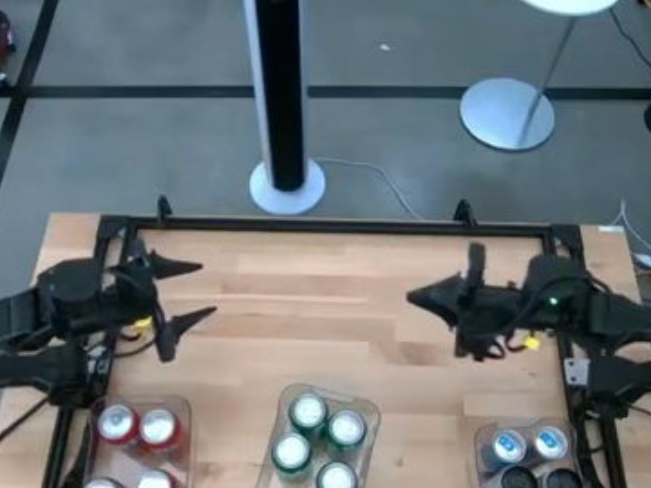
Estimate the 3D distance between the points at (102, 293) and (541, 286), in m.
0.581
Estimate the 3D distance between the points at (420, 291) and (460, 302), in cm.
6.0
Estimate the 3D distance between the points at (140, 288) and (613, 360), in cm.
72.4
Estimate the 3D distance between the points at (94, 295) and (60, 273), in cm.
4.9
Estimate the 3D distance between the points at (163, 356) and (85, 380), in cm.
21.7
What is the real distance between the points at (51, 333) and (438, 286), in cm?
52.5
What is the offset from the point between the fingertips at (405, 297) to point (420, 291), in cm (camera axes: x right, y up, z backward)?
1.9, 0.7, 1.1
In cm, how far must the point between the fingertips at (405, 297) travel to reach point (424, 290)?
2.8
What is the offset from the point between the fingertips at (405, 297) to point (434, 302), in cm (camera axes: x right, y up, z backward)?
3.8, -0.8, 2.1
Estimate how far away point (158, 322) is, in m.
0.828
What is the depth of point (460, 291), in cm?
77.4
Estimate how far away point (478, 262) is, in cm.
72.8
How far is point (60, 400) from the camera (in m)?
0.948
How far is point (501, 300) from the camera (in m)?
0.775
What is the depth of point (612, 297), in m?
0.756
